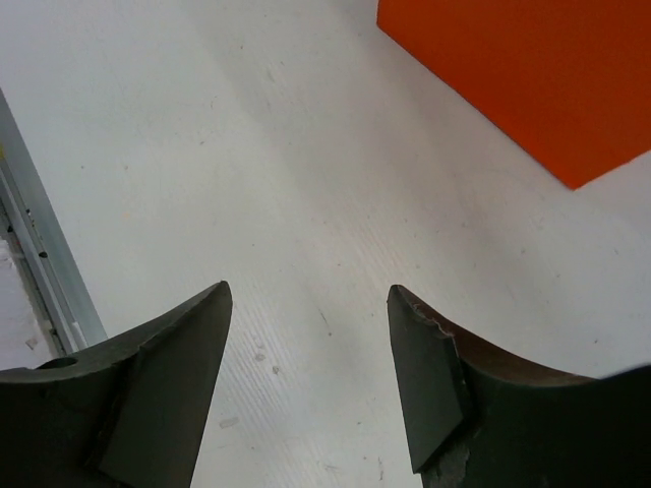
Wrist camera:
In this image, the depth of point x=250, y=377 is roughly 297 mm.
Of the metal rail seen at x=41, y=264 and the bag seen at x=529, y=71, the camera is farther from the metal rail.
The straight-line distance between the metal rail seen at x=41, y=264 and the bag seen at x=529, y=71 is 390 mm.
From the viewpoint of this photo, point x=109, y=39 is 343 mm away.
